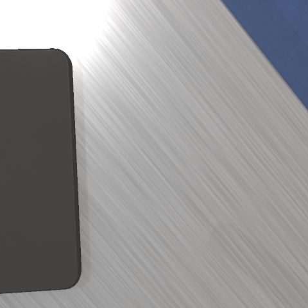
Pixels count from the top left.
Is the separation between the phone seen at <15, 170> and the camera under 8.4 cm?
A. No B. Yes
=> A
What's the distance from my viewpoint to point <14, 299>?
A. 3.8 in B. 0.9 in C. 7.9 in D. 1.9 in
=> C
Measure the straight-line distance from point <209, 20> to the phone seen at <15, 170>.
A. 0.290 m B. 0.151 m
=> B
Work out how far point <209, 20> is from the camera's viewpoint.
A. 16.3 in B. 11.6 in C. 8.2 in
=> C
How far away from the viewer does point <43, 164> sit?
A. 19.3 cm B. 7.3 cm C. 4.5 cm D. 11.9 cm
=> A
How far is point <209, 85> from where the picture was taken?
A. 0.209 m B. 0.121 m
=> A
